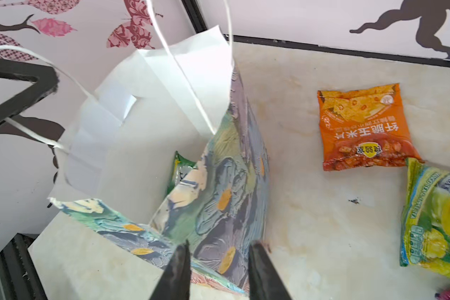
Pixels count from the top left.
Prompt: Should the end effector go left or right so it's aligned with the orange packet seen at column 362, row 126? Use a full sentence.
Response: The lateral correction needed for the orange packet seen at column 362, row 126 is to the right.

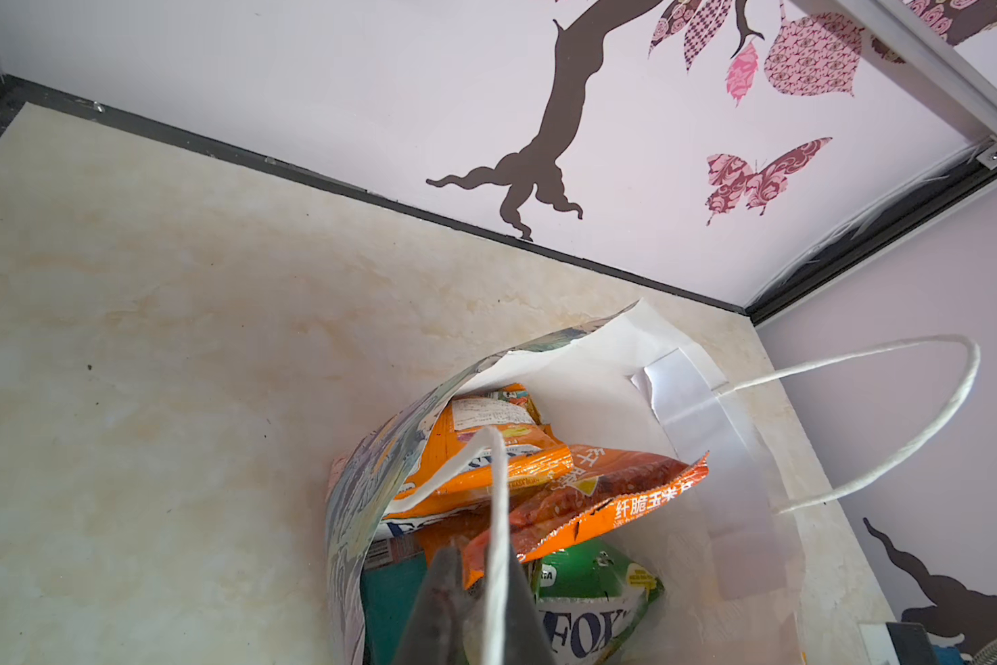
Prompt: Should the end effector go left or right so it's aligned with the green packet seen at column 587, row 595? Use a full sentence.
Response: The lateral correction needed for the green packet seen at column 587, row 595 is to the right.

